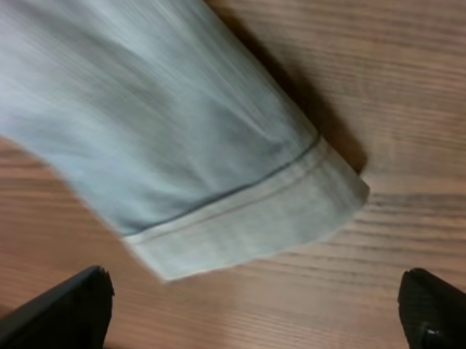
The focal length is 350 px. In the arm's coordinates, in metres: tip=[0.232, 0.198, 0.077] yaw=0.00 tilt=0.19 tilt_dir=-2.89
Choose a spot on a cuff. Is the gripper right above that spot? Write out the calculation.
Cuff: pixel (285, 212)
Spot straight below the gripper: (282, 174)
Offset right in the image ≈ 0.002 m
Offset up in the image ≈ -0.017 m
Image right, in the arm's axes = (cos(yaw), sin(yaw)) = (cos(0.00), sin(0.00)) = (1.000, 0.000)
Image up, in the arm's axes = (-sin(yaw), cos(yaw)) = (0.000, 1.000)
Move = offset right × image right + offset up × image up = 0.002 × (1.000, 0.000) + (-0.017) × (0.000, 1.000) = (0.002, -0.017) m
New position = tip + move = (0.232, 0.198) + (0.002, -0.017) = (0.234, 0.181) m
Distance to move = √(0.002² + (-0.017)²) = 0.017 m
Lined up (within 0.02 m)? 0.017 < 0.02, so yes
